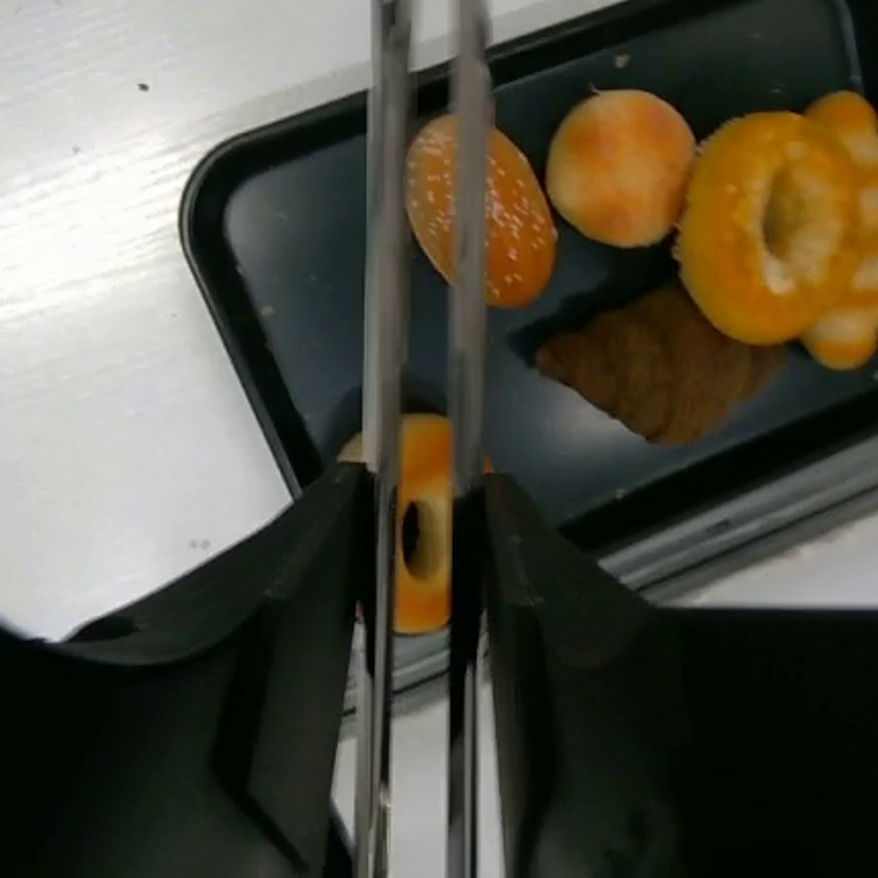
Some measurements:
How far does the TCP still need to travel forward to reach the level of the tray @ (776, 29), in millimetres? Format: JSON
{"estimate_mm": 286}
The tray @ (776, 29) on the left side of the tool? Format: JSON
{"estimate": false}
